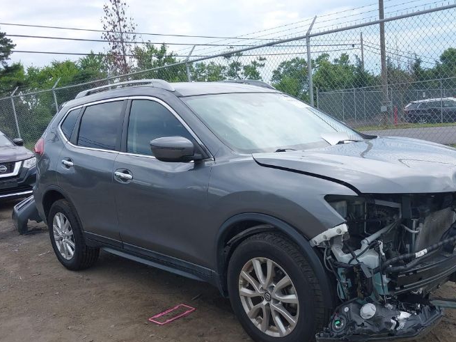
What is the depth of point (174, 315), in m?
4.242
